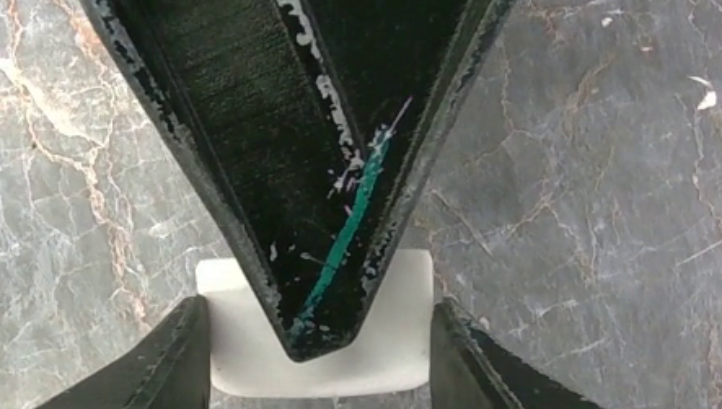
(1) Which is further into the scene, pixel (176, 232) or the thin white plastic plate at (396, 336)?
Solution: Pixel (176, 232).
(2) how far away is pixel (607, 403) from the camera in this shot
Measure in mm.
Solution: 223 mm.
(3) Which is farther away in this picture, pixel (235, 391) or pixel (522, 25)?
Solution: Pixel (522, 25).
